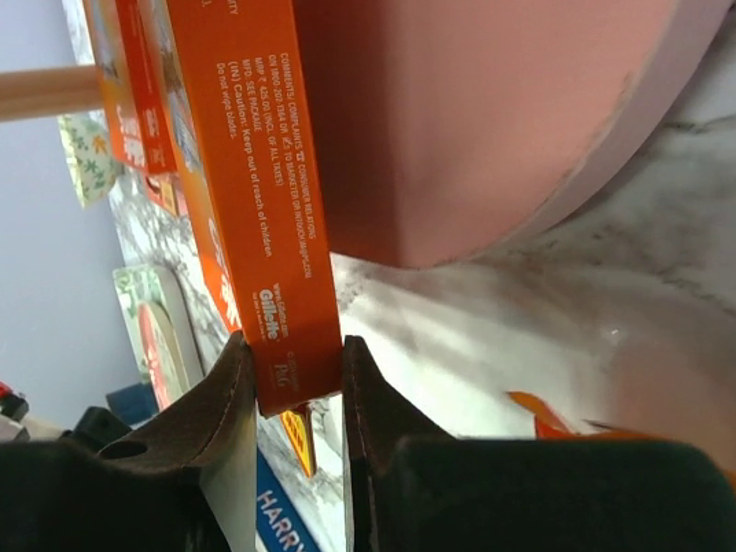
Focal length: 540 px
How far forward until the jaws are level with the pink board near column 486, row 78?

17 mm

The pink board near column 486, row 78 - right of the hand or not?
A. Yes
B. No

A.

